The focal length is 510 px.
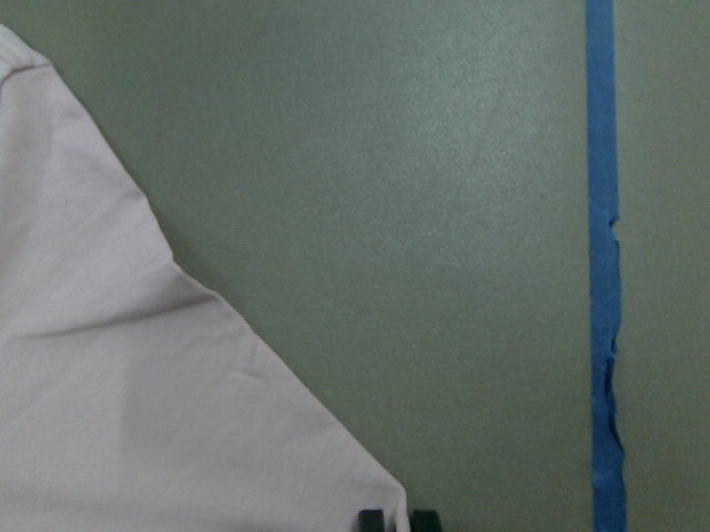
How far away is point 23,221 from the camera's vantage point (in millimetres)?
175

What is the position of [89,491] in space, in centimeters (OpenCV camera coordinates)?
(-8.3, 7.1, 15.9)

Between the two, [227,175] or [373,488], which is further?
[227,175]

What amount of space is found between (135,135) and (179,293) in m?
0.059

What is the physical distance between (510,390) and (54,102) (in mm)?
186

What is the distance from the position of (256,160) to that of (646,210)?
134mm

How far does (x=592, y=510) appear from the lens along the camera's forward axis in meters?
0.156

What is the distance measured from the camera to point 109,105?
18.4 cm

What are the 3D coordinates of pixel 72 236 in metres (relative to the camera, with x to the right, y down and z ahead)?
(-0.096, -0.009, 0.174)

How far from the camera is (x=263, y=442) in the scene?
161mm

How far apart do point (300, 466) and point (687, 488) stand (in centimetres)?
11.9

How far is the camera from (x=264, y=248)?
0.173m

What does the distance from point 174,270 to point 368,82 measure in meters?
0.095

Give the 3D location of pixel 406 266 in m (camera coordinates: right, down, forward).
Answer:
(0.017, 0.001, 0.171)

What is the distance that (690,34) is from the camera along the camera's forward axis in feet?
0.610

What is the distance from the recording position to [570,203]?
6.87 inches

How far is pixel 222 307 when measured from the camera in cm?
17.0

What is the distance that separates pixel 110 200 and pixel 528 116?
148mm

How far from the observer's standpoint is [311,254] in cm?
17.2

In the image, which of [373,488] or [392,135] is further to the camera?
[392,135]
